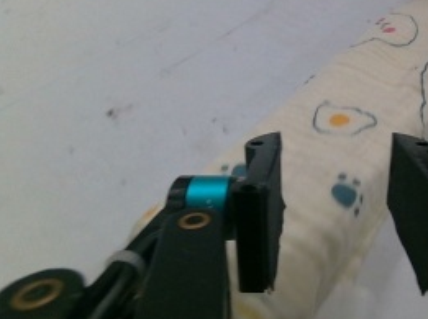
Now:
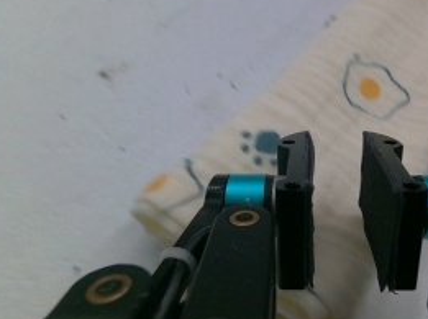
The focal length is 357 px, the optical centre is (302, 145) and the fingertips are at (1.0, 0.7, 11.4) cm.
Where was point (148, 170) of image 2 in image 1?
[145, 203]
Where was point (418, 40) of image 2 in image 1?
[386, 86]
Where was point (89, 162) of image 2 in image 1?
[92, 193]
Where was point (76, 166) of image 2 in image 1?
[80, 196]
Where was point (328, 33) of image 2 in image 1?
[305, 88]
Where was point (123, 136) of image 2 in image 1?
[125, 171]
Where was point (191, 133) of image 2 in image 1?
[185, 171]
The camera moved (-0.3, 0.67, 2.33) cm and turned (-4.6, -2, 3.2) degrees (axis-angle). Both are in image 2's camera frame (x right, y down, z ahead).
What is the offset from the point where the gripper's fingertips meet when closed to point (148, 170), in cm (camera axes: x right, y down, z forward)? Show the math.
Same point in image 1: (145, 203)
Lens distortion: small
Without the rotation = (145, 203) rotated by (4.6, 2, -3.2) degrees = (164, 181)
Disparity in x = 164 − 148 = 16 px
Pixels from centre = 164 − 302 = -138 px
Depth = (focal length × move right − pixels from centre × move ahead) ÷ disparity = (357 × (-0.3) − (-138) × 2.33) ÷ 16 = (-107.1 − (-321.54)) ÷ 16 = 214.44 ÷ 16 = 13.4 cm
Right of the camera = (x − centre x) × depth ÷ focal length = (148 − 302) × 13.4 ÷ 357 = -5.8 cm
Down from the camera = (y − centre y) × depth ÷ focal length = (170 − 145) × 13.4 ÷ 357 = 0.9 cm
Offset = (right, down, depth) − fingertips = (-5.8, 0.9, 13.4) − (1.0, 0.7, 11.4) = (-6.8, 0.2, 2.0) cm
If I closed now, would that point be between the fingertips? no
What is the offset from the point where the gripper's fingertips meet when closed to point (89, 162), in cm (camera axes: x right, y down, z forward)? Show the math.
Same point in image 1: (92, 193)
Lens distortion: small
Without the rotation = (92, 193) rotated by (4.6, 2, -3.2) degrees = (112, 174)
Disparity in x = 112 − 89 = 23 px
Pixels from centre = 112 − 302 = -190 px
Depth = (focal length × move right − pixels from centre × move ahead) ÷ disparity = (357 × (-0.3) − (-190) × 2.33) ÷ 23 = (-107.1 − (-442.7)) ÷ 23 = 335.6 ÷ 23 = 14.6 cm
Right of the camera = (x − centre x) × depth ÷ focal length = (89 − 302) × 14.6 ÷ 357 = -8.7 cm
Down from the camera = (y − centre y) × depth ÷ focal length = (162 − 145) × 14.6 ÷ 357 = 0.7 cm
Offset = (right, down, depth) − fingertips = (-8.7, 0.7, 14.6) − (1.0, 0.7, 11.4) = (-9.7, 0.0, 3.2) cm
If I closed now, would that point be between the fingertips? no
